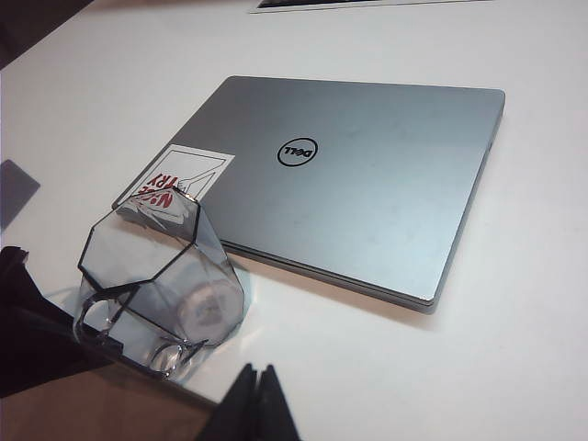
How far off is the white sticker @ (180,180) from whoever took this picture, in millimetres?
421 millimetres
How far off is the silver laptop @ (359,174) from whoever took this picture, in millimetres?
359 millimetres
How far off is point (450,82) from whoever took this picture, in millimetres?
441 millimetres
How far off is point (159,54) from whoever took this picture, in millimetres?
682 millimetres
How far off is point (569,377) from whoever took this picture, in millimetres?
240 millimetres
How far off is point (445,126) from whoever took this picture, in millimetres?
369 millimetres
